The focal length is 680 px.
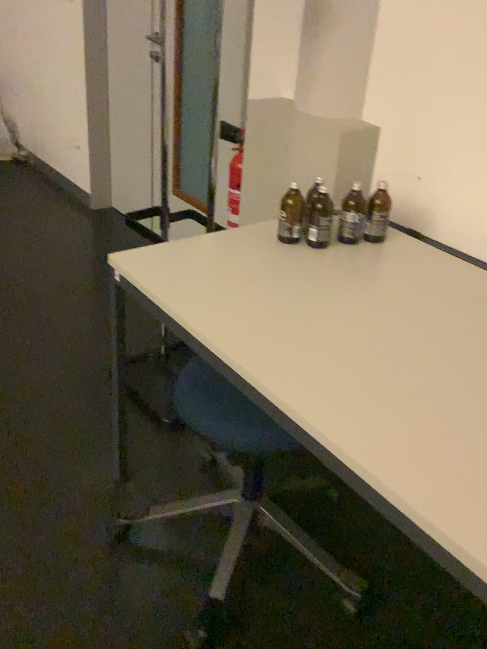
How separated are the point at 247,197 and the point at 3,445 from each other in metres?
1.16

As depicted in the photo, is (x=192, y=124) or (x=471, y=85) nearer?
(x=471, y=85)

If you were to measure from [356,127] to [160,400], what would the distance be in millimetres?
1099

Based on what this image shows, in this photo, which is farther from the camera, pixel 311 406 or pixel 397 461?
pixel 311 406

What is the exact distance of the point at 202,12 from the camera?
284cm

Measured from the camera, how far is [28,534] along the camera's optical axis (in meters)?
1.82

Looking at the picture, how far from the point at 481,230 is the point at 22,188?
3.14m

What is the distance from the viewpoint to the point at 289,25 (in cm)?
222

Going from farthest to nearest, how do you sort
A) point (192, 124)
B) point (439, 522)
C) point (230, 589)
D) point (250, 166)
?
point (192, 124), point (250, 166), point (230, 589), point (439, 522)

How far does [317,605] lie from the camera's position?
5.58ft

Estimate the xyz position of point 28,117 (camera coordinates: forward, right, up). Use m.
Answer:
(4.30, -1.38, 1.32)

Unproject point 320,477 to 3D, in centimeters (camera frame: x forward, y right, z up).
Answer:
(212, 24, -47)

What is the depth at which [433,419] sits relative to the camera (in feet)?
3.86

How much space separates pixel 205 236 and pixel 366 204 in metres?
0.45

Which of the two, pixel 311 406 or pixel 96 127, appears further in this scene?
pixel 96 127

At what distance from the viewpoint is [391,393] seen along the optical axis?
4.03 ft

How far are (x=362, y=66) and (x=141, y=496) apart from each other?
1.42m

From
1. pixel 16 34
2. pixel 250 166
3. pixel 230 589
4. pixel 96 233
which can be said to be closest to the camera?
pixel 230 589

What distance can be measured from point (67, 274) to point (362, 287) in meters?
1.91

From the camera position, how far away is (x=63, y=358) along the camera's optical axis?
255 centimetres

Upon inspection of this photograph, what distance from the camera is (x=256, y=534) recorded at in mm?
1846

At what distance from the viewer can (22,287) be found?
303cm

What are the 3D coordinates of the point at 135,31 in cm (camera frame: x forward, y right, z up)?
(328, -53, 144)
